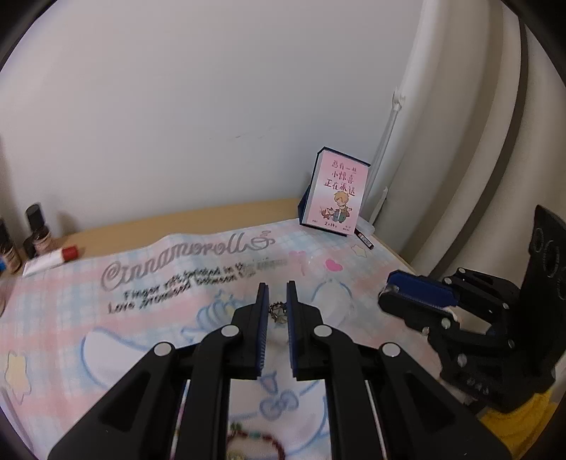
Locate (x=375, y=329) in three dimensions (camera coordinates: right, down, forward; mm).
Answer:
(137, 132, 273)

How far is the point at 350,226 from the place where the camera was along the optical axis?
41.3cm

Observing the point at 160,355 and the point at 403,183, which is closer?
the point at 160,355

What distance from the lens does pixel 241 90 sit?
0.30 m

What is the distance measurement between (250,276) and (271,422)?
19.3 cm

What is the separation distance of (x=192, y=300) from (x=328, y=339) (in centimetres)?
19.7

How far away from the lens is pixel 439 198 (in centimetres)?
50.0

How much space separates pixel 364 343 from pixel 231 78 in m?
0.44

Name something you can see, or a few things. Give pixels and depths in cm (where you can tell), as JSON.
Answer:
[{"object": "small chain charm", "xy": [277, 313]}, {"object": "worktop", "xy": [226, 216], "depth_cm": 39.7}, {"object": "printed mat", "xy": [141, 282], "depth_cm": 22.9}]

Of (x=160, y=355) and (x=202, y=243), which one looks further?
(x=202, y=243)

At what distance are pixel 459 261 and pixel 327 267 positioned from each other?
1.448 feet

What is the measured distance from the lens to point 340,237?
445mm

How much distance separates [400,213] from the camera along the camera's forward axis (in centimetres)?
57.9

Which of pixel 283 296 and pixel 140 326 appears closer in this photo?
pixel 140 326

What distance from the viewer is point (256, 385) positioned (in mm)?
175

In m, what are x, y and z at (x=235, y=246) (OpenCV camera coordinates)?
(-0.069, 0.013, 0.333)

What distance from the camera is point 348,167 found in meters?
0.40

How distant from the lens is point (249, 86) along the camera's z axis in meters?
0.30
